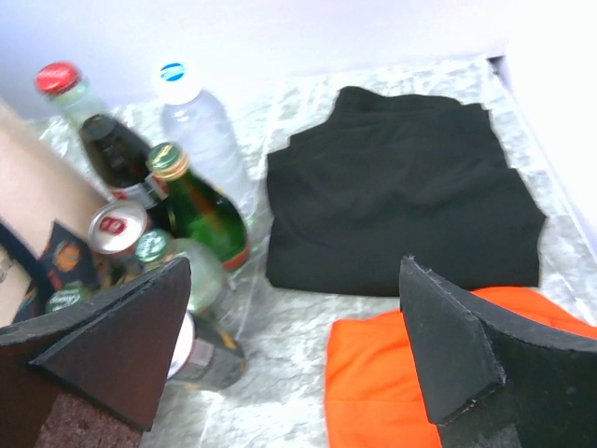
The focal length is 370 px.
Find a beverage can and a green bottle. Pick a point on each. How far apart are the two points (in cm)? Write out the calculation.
Beverage can: pixel (121, 221), depth ≈ 31.8 cm
Green bottle: pixel (203, 217), depth ≈ 33.6 cm
Difference across the image ≈ 6.7 cm
Depth difference = 33.6 − 31.8 = 1.8 cm
Straight-line distance = √(difference across the image² + depth difference²) = √(6.7² + 1.8²) = 6.9 cm
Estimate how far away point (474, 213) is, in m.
0.412
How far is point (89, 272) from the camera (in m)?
0.332
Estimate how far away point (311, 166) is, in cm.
46.3
